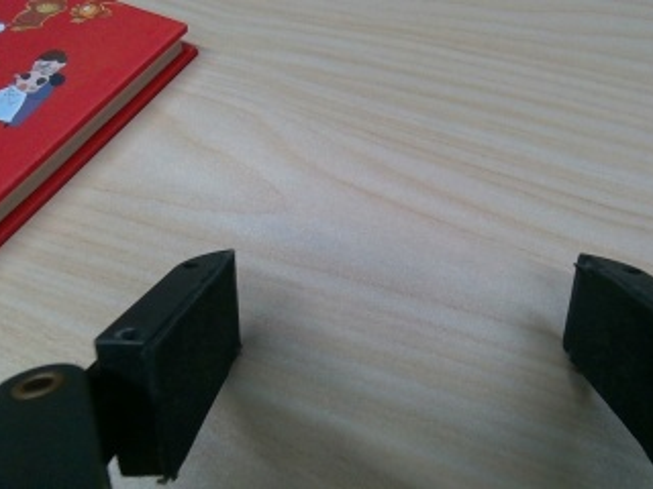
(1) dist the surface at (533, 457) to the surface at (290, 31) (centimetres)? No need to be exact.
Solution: 15
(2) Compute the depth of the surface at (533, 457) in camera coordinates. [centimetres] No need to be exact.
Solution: 9
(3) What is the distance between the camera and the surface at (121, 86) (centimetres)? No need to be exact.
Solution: 13
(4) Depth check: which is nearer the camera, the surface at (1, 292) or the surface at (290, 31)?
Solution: surface at (1, 292)
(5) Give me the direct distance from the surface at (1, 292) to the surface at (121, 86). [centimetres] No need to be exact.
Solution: 6
